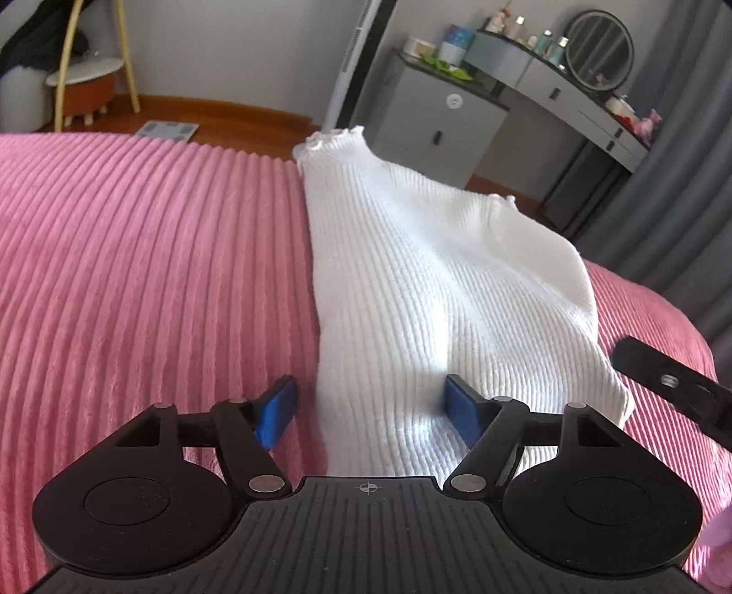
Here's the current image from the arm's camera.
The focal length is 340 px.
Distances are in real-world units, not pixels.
Compute the norm of the vector from point (x=371, y=270) to point (x=455, y=297). No need to be exact.
Close to 46 millimetres.
Compute the norm of the vector from point (x=515, y=172) to point (x=247, y=42). No need to be exact.
Close to 1387 millimetres.
Compute the norm of the vector from point (x=190, y=357) to point (x=355, y=84). No need to be exact.
Close to 1177 millimetres.
